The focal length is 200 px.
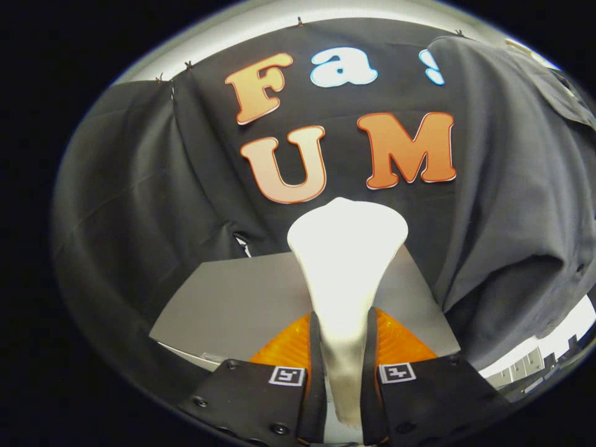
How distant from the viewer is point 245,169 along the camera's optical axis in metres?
0.802

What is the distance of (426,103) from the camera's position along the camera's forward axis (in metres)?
0.521

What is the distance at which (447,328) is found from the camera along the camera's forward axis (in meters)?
0.165

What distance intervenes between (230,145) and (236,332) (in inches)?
30.11

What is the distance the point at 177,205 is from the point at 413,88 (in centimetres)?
110.4

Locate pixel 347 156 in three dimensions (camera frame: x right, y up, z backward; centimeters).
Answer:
(17.8, 29.8, -71.0)

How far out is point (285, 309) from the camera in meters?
0.317

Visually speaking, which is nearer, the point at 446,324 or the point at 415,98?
the point at 446,324

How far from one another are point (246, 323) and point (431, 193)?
851mm

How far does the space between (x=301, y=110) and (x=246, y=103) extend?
230mm

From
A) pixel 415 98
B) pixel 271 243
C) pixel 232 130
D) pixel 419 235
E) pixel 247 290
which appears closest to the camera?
pixel 247 290

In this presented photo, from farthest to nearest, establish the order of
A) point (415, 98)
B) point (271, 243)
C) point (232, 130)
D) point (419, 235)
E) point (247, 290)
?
1. point (271, 243)
2. point (419, 235)
3. point (232, 130)
4. point (415, 98)
5. point (247, 290)

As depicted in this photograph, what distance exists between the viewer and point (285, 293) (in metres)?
0.352

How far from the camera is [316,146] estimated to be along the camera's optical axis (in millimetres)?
709

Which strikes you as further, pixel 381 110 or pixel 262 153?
pixel 262 153

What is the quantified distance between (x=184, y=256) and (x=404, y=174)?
1016 millimetres

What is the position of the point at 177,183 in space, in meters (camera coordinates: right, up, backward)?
(-0.545, 0.195, -0.741)

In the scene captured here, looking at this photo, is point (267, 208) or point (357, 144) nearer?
point (357, 144)

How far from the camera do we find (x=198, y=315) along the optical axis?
0.331 metres

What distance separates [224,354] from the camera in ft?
0.784

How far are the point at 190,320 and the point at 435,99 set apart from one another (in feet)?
3.626

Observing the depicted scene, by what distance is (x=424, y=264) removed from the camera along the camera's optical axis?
0.876 meters

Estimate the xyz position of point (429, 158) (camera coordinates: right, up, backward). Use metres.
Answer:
(0.511, 0.311, -0.637)
